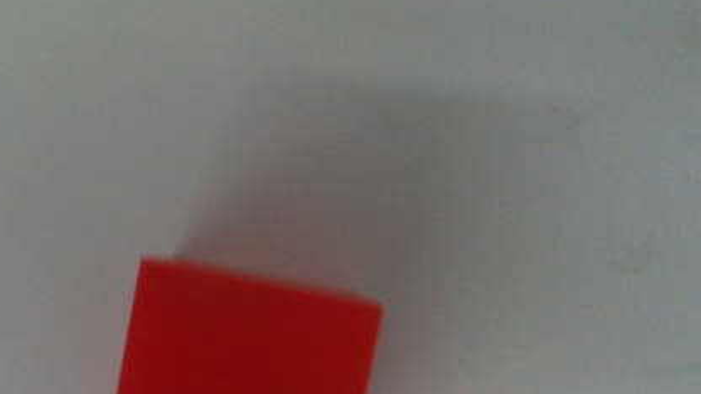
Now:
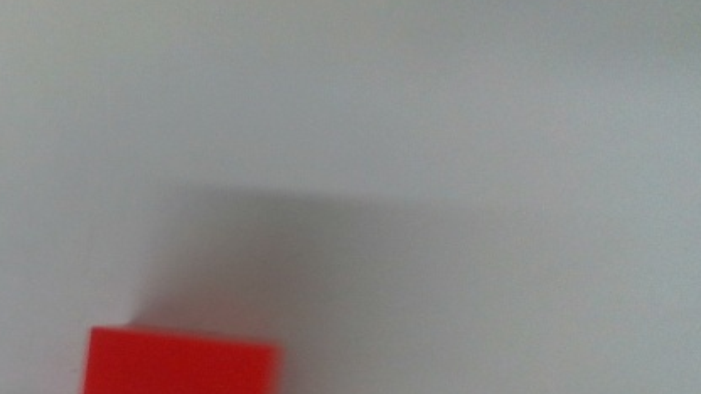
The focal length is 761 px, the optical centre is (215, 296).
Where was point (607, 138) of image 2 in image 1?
out of view
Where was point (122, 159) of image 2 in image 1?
out of view
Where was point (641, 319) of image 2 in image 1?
out of view
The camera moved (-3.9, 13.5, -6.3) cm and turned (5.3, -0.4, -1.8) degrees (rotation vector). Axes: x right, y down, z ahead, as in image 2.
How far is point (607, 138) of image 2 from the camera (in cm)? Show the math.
Match in image 1: out of view, so can't triangulate
Depth by eye ≈ 25.2 cm
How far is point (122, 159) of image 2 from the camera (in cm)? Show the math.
Match in image 1: out of view, so can't triangulate
Depth by eye ≈ 25.8 cm
